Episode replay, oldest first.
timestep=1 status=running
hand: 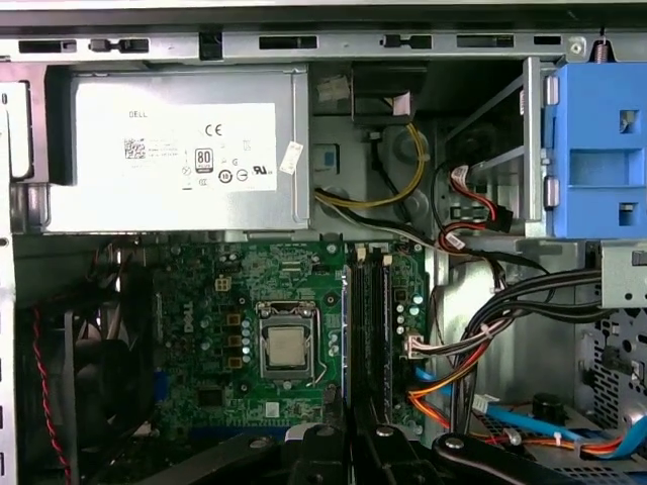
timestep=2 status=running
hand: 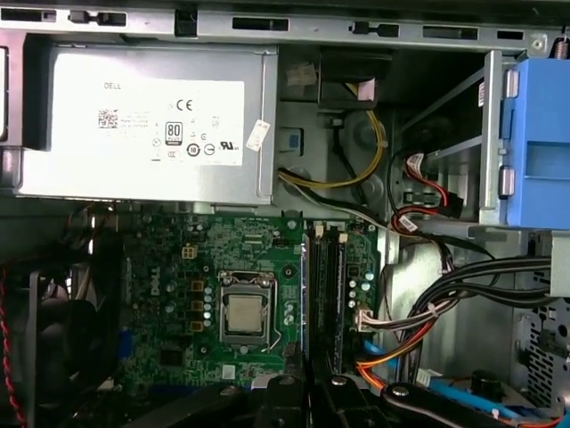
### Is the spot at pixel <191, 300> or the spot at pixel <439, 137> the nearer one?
spot at pixel <439, 137>

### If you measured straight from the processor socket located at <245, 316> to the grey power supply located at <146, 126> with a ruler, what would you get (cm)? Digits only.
19.6

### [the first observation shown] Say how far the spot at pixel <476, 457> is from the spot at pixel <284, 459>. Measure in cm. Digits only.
4.5

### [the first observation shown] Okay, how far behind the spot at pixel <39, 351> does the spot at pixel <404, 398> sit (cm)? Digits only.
13.7

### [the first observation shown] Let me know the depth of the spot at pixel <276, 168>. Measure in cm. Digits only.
19.5

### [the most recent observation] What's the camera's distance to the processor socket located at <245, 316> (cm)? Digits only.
31.6

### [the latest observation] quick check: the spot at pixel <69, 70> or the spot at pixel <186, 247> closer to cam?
spot at pixel <69, 70>

